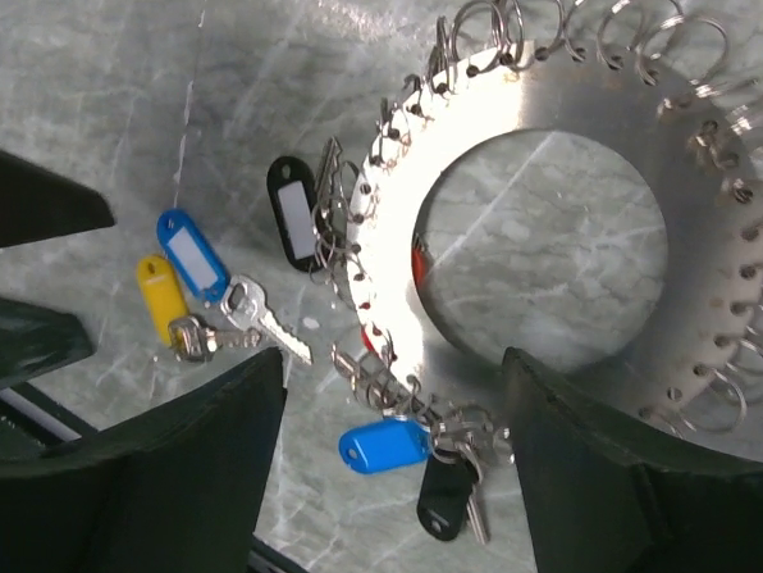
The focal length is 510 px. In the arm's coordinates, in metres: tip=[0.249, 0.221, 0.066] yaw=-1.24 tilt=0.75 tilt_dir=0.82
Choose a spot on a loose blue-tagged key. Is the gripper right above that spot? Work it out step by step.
Loose blue-tagged key: at (192, 253)
Where the gripper would land: (450, 317)
Error right in the picture ≈ -0.124 m
Error up in the picture ≈ 0.019 m
Picture right, in the arm's axes = (cos(yaw), sin(yaw)) = (cos(-1.24), sin(-1.24)) = (0.325, -0.946)
Picture up, in the arm's axes = (-sin(yaw), cos(yaw)) = (0.946, 0.325)
Move = error right · picture right + error up · picture up = -0.124 · (0.325, -0.946) + 0.019 · (0.946, 0.325) = (-0.022, 0.123) m
Target = tip + move = (0.249, 0.221) + (-0.022, 0.123) = (0.227, 0.344) m
Length of the move = √((-0.022)² + 0.123²) = 0.125 m
Lined up (within 0.02 m)? 0.125 ≥ 0.02, so no
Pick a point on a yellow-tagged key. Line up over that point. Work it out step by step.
Yellow-tagged key: at (158, 299)
Where the gripper would land: (450, 317)
Error right in the picture ≈ -0.150 m
Error up in the picture ≈ -0.005 m, after correcting for the viewing angle (in raw pixels, the point is above the landing spot)
Picture right, in the arm's axes = (cos(yaw), sin(yaw)) = (cos(-1.24), sin(-1.24)) = (0.325, -0.946)
Picture up, in the arm's axes = (-sin(yaw), cos(yaw)) = (0.946, 0.325)
Move = error right · picture right + error up · picture up = -0.150 · (0.325, -0.946) + (-0.005) · (0.946, 0.325) = (-0.053, 0.140) m
Target = tip + move = (0.249, 0.221) + (-0.053, 0.140) = (0.196, 0.361) m
Length of the move = √((-0.053)² + 0.140²) = 0.150 m
Lined up already (within 0.02 m)? 0.150 ≥ 0.02, so no
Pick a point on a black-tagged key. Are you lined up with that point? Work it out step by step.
Black-tagged key: at (441, 496)
Where the gripper would land: (450, 317)
Error right in the picture ≈ -0.001 m
Error up in the picture ≈ -0.077 m
Picture right, in the arm's axes = (cos(yaw), sin(yaw)) = (cos(-1.24), sin(-1.24)) = (0.325, -0.946)
Picture up, in the arm's axes = (-sin(yaw), cos(yaw)) = (0.946, 0.325)
Move = error right · picture right + error up · picture up = -0.001 · (0.325, -0.946) + (-0.077) · (0.946, 0.325) = (-0.073, -0.024) m
Target = tip + move = (0.249, 0.221) + (-0.073, -0.024) = (0.176, 0.197) m
Length of the move = √((-0.073)² + (-0.024)²) = 0.077 m
Lined up (within 0.02 m)? 0.077 ≥ 0.02, so no
